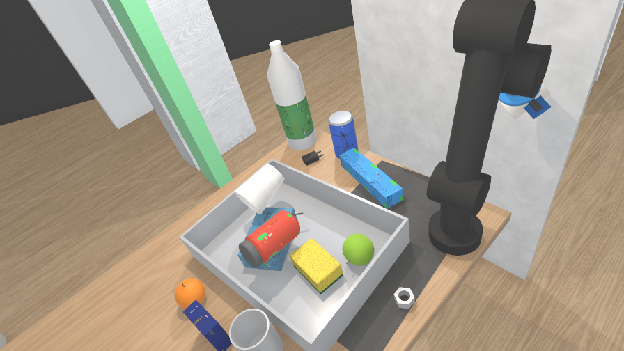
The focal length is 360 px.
**Out of the point at <357, 161> and the cup near <260, 188>, which one is the farther away?**
point at <357, 161>

**How far does the sponge near <316, 265> lie from the point of view of this shot? Give it in cm. Just the number.**
71.5

**I need to know: is the box near <207, 326> nearer the camera than the bottle near <290, 99> is?**
yes

**Along the viewing direction, how far away is the point at <207, 326>? Give it in cm. Just the number.**
62.8

